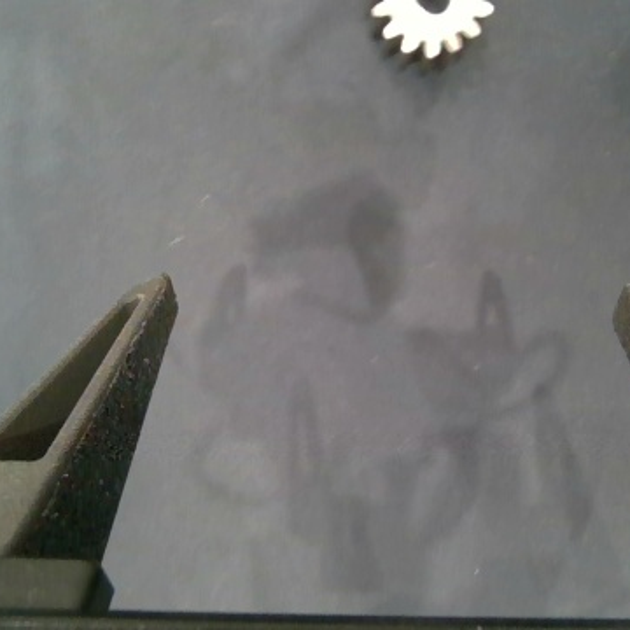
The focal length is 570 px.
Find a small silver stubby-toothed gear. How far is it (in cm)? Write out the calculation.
Position in the image: (431, 32)
Edges: (384, 29), (480, 29)
Size in the image = 480 - 384 = 96 px
True size ≈ 3.4 cm
Depth = focal length · true size / size in the image = 570 · 3.4 / 96 = 20.2 cm
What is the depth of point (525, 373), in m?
0.250
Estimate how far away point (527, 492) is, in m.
0.261
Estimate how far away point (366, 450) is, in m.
0.253
